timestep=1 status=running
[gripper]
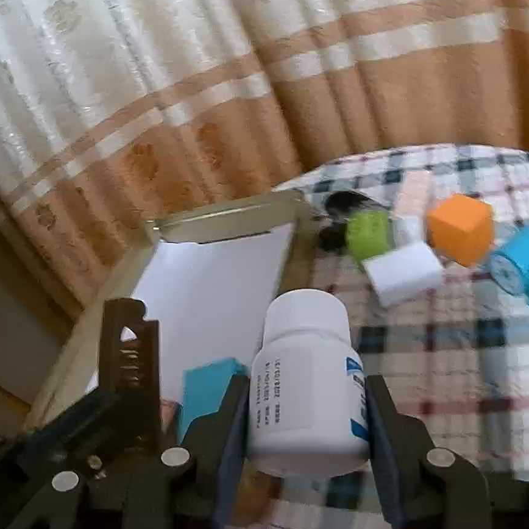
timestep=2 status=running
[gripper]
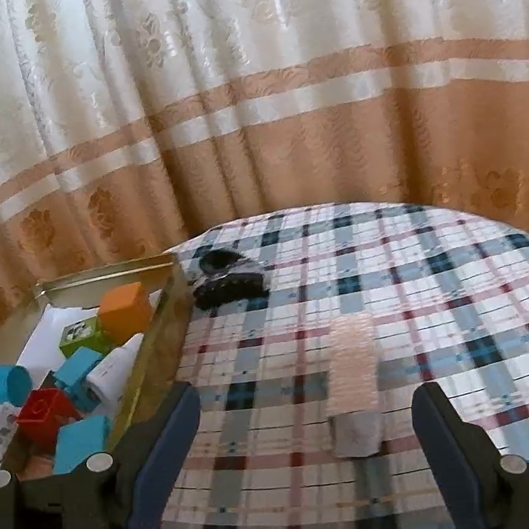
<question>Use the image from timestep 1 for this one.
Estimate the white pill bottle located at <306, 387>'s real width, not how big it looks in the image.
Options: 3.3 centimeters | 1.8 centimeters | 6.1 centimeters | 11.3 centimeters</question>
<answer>3.3 centimeters</answer>
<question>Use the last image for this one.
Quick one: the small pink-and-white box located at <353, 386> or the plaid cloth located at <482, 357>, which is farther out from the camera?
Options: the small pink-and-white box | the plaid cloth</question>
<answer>the plaid cloth</answer>
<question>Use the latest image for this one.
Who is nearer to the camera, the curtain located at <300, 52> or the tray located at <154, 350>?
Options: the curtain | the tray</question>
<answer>the tray</answer>
